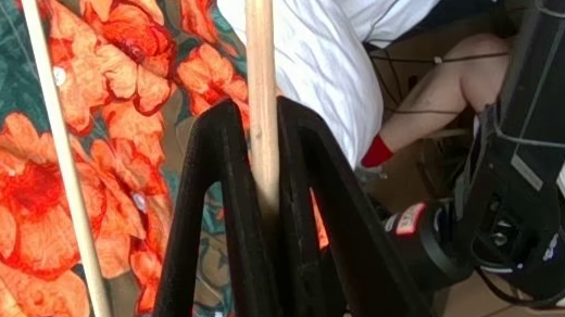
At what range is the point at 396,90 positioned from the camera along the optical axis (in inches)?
71.51

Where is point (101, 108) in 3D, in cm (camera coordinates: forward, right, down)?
(48.9, -13.0, -3.6)

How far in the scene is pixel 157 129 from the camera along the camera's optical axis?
0.529 metres

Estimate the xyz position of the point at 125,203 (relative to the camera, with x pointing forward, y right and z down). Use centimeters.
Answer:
(47.5, -10.9, 3.1)

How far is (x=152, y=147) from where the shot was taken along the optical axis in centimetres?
52.4

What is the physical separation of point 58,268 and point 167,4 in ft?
0.821

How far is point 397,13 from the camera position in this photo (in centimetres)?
144.4

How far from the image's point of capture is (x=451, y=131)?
1.823 meters

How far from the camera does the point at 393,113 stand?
1.814m

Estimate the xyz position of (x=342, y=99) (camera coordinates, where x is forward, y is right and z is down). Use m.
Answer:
(0.799, 0.063, -0.066)

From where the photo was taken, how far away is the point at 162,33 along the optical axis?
0.538 metres

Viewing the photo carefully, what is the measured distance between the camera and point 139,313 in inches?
18.43

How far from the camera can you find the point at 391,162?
193.5cm
